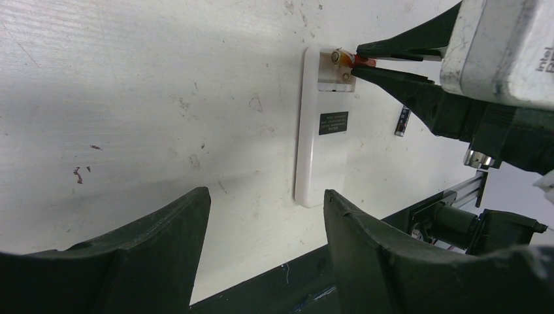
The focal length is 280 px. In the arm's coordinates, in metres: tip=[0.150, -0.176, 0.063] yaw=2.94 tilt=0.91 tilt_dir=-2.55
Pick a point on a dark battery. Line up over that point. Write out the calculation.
Dark battery: pixel (400, 127)
Spot straight below the gripper: (211, 167)
Offset right in the image ≈ 0.252 m
Offset up in the image ≈ -0.001 m
Image right, in the arm's axes = (cos(yaw), sin(yaw)) = (cos(2.94), sin(2.94)) = (-0.980, 0.200)
Image up, in the arm's axes = (-sin(yaw), cos(yaw)) = (-0.200, -0.980)
Move = offset right * image right + offset up * image up = 0.252 * (-0.980, 0.200) + (-0.001) * (-0.200, -0.980) = (-0.247, 0.051) m
Goal = tip + move = (0.150, -0.176) + (-0.247, 0.051) = (-0.097, -0.125) m
Distance to move = sqrt((-0.247)^2 + 0.051^2) = 0.252 m
Lined up before the move (within 0.02 m)? 0.252 >= 0.02, so no
